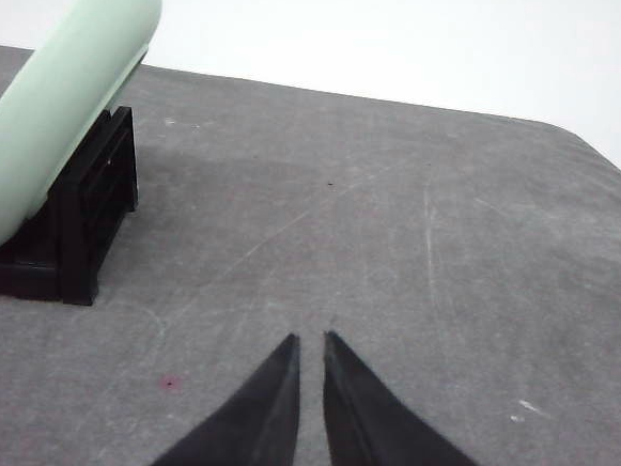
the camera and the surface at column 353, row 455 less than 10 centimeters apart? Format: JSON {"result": true}
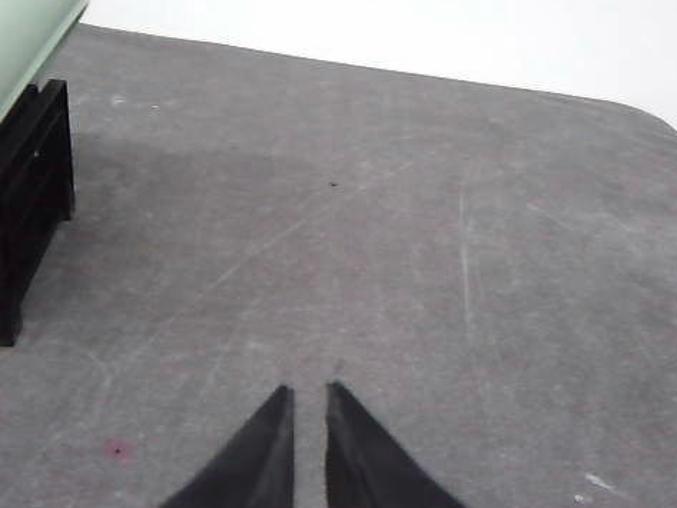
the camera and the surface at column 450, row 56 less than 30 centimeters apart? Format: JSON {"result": false}
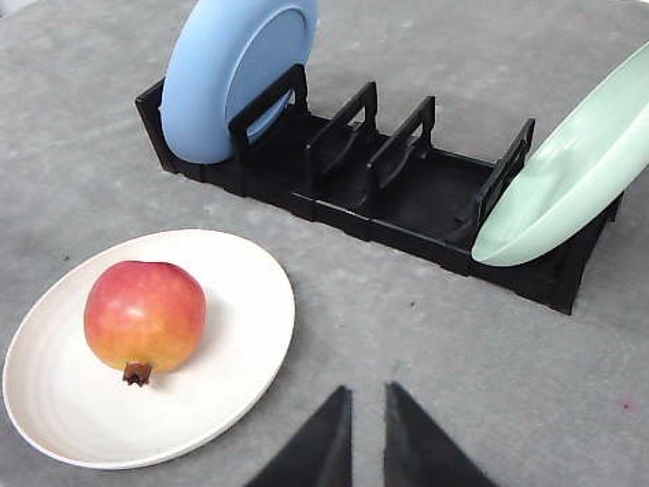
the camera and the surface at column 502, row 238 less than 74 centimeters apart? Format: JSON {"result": true}
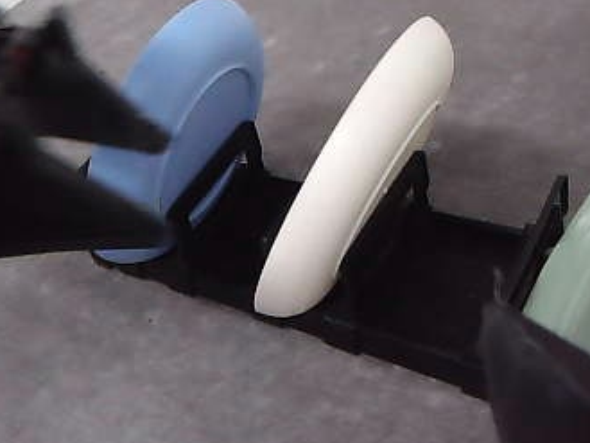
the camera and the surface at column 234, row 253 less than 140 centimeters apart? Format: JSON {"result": true}
